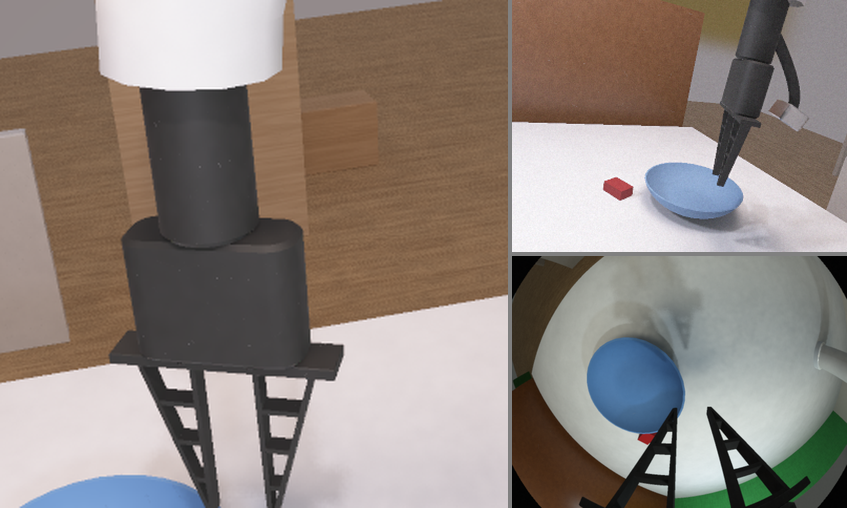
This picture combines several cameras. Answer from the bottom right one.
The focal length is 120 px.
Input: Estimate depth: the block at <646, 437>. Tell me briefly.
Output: Approximately 9.1 inches.
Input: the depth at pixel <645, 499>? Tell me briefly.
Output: Maybe 18.3 inches.
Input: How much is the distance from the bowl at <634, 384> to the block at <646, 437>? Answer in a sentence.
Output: It comes to 4.9 inches.
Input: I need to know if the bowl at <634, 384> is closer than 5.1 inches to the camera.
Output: no
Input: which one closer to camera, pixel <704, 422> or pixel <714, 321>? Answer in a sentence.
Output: Pixel <714, 321> is closer.
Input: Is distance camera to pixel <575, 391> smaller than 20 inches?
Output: yes
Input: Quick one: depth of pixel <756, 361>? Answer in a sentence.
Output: I'd estimate 7.2 inches.
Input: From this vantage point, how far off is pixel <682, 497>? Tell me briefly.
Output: About 23.1 inches from the camera.
